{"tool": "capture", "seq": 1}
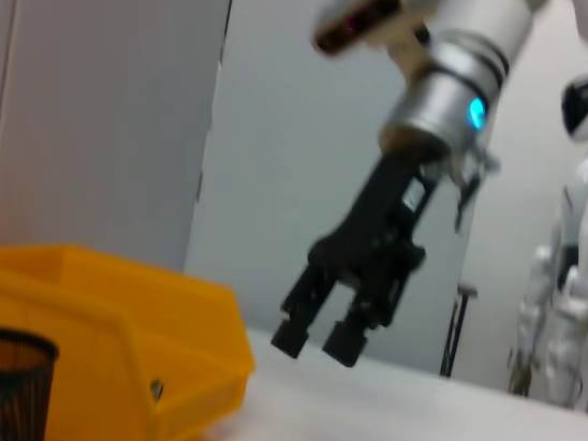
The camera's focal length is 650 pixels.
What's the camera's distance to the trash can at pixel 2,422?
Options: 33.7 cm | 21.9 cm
33.7 cm

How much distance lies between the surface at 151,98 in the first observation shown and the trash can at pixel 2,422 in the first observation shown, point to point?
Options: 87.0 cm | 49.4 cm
49.4 cm

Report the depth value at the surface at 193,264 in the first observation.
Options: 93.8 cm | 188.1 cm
93.8 cm

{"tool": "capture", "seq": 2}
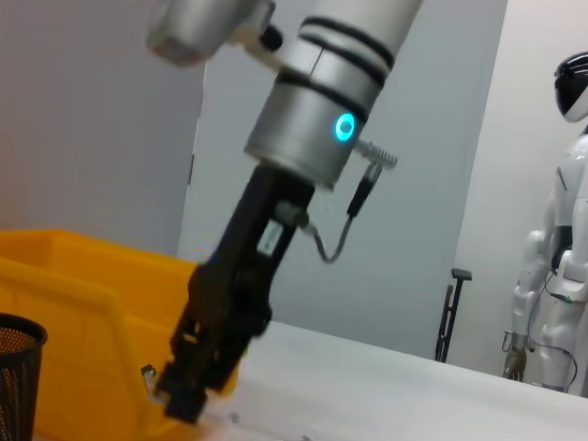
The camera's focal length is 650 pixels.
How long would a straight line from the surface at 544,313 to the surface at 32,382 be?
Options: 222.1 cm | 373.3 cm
222.1 cm

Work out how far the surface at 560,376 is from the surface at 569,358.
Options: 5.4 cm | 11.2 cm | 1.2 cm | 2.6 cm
5.4 cm

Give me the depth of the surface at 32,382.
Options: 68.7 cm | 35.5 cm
35.5 cm

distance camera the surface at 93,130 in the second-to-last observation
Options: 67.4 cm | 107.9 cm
67.4 cm

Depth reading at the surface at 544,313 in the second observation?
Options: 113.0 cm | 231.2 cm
231.2 cm

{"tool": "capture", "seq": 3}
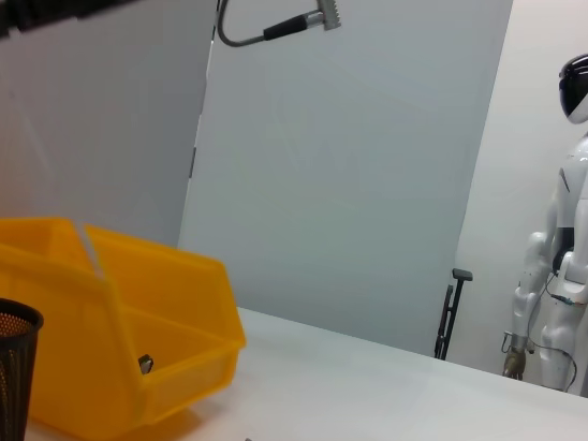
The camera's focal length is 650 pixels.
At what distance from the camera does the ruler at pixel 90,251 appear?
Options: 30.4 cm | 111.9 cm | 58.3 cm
58.3 cm

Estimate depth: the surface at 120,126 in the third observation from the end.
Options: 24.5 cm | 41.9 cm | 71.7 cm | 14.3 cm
71.7 cm

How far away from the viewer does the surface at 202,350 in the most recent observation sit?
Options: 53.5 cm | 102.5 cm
53.5 cm

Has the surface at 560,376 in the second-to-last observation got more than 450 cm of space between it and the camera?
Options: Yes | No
No

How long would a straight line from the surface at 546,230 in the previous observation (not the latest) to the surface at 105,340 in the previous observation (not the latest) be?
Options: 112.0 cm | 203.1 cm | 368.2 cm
203.1 cm

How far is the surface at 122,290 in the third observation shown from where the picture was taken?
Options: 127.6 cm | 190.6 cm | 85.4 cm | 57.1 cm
57.1 cm

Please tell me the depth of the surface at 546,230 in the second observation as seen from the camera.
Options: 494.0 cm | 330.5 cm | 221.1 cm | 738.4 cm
221.1 cm

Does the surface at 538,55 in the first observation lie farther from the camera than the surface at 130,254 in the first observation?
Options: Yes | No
Yes

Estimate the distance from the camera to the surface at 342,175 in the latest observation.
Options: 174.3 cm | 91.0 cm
91.0 cm

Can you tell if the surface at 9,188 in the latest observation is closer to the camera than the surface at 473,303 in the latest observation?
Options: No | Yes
Yes

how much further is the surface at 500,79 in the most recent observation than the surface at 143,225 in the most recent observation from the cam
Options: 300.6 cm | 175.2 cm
175.2 cm

